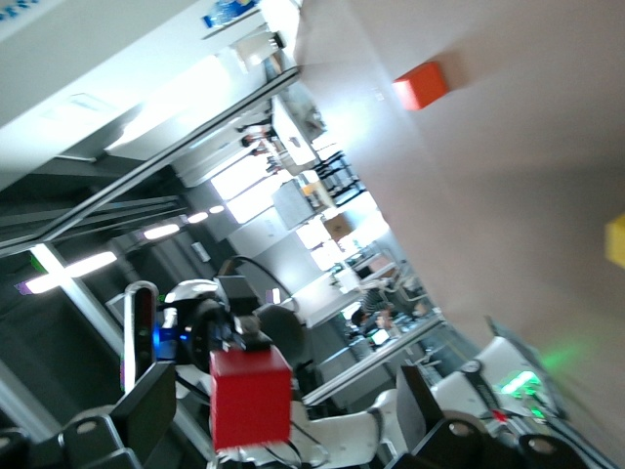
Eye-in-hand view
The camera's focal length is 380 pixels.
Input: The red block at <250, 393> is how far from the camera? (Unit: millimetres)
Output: 299 mm.
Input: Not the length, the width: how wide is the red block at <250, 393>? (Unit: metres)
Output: 0.063 m.
